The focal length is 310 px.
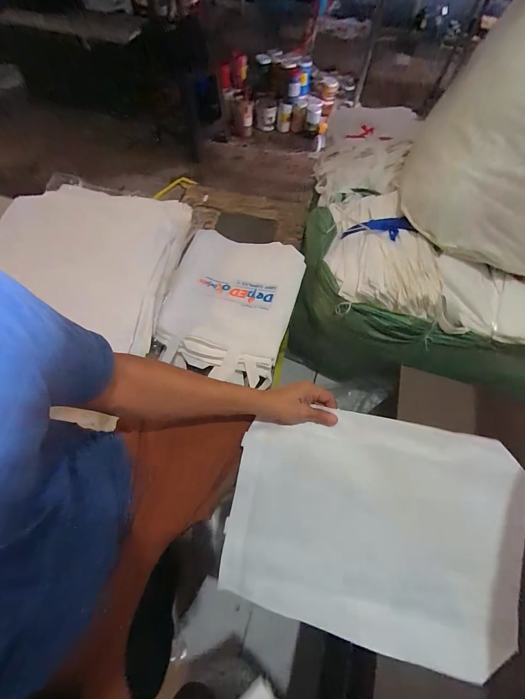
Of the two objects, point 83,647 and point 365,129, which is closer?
point 83,647

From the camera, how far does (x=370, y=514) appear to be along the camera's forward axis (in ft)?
1.603

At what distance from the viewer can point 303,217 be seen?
104.6cm

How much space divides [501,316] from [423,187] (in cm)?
42.6

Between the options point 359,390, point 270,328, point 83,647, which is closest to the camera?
point 83,647

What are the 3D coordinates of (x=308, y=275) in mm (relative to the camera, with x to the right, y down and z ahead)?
(130, -212, 883)

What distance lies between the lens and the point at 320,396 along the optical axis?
52.4 cm

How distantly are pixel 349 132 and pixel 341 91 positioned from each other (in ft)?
4.237

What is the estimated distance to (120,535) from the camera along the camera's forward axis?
1.588ft

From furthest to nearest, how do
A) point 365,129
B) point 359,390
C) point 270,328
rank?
point 365,129
point 359,390
point 270,328

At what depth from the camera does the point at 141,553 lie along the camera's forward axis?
0.478 metres

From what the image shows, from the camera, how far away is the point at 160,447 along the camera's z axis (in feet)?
1.793

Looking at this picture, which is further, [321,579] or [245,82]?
[245,82]

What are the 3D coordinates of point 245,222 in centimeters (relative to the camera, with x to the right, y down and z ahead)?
(-6.0, -43.6, 106.4)

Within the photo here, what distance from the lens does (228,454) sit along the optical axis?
1.815 feet

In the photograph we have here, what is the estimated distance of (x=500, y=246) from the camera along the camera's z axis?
779 millimetres

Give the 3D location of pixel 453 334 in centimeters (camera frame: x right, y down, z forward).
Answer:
(48.6, -3.7, 79.0)

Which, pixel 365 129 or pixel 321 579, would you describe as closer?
pixel 321 579

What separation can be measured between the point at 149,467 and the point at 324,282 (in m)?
0.626

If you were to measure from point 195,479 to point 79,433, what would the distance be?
20.9cm

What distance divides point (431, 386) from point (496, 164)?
524mm

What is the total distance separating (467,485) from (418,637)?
21.9 cm

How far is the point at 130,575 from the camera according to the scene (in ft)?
1.496
